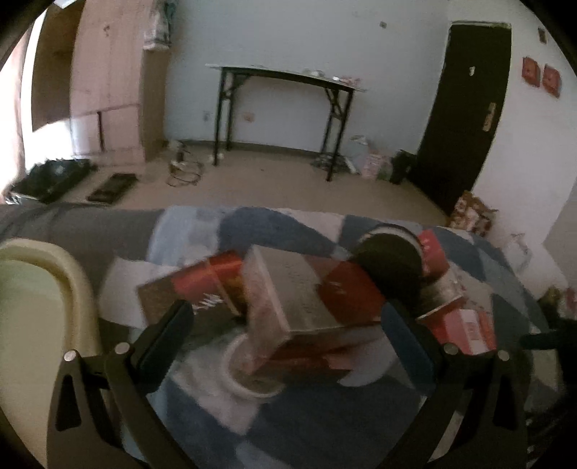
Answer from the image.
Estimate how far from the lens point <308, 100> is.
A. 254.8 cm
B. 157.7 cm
B.
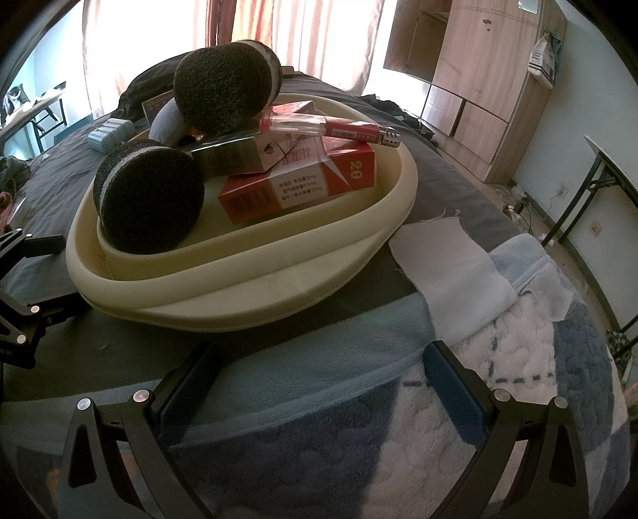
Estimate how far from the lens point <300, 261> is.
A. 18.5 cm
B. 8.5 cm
B.
